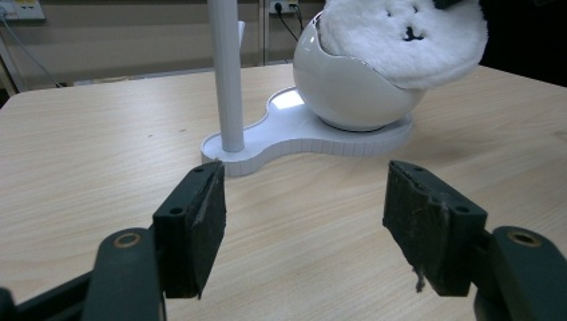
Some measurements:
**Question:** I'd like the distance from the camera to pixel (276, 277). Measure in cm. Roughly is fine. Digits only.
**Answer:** 17

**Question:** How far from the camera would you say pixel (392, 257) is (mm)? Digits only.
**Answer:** 181

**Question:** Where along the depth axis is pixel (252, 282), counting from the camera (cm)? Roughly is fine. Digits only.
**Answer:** 16

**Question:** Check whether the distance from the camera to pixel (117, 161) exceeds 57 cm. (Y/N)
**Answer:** N

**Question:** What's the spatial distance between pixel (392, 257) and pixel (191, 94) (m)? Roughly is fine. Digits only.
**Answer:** 0.34

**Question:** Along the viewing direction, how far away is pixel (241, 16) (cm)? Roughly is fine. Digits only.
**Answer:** 156

